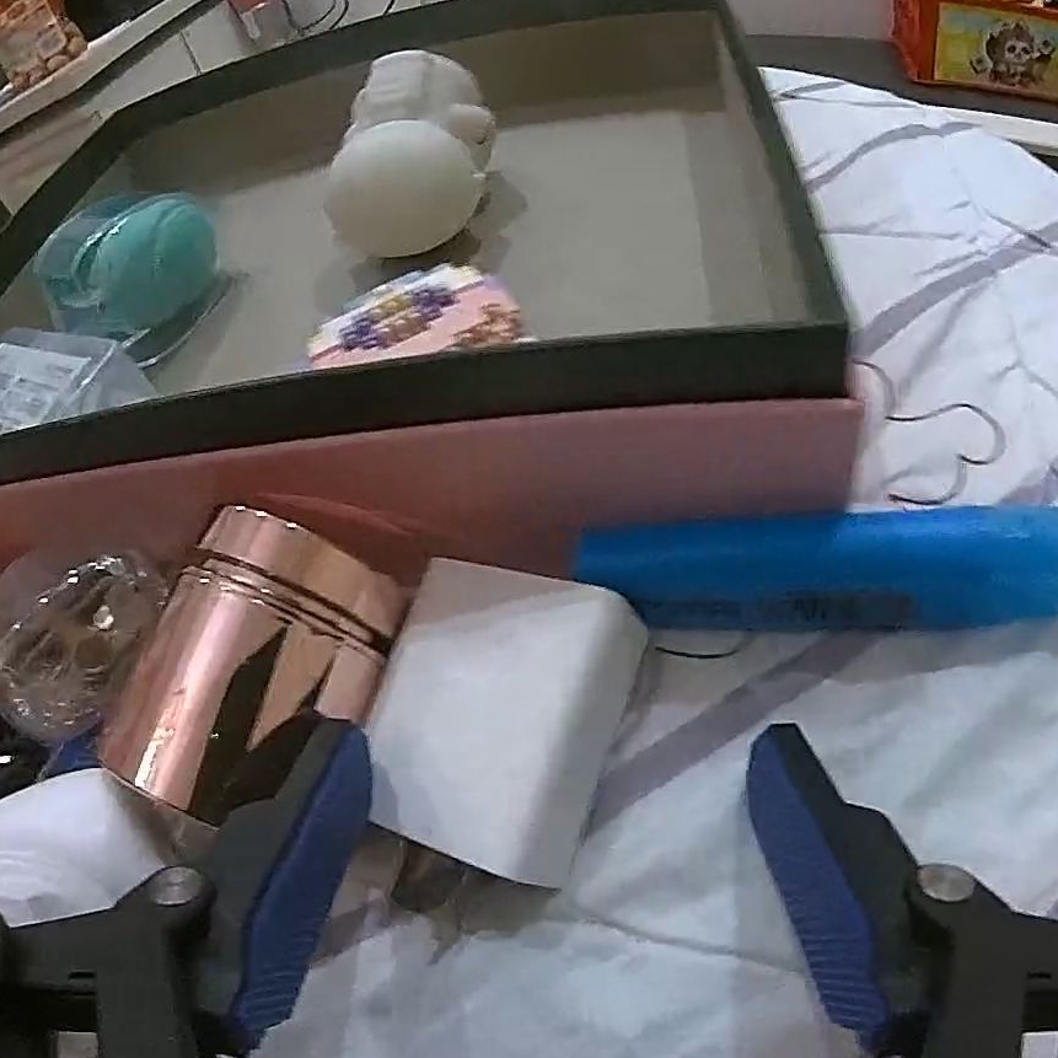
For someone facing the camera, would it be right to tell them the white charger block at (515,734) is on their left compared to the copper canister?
Yes

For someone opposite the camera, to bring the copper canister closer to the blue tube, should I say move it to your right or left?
Left

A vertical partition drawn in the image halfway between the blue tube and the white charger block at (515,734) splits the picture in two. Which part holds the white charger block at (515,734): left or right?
Left

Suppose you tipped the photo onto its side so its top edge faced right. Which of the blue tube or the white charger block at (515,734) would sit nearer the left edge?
The white charger block

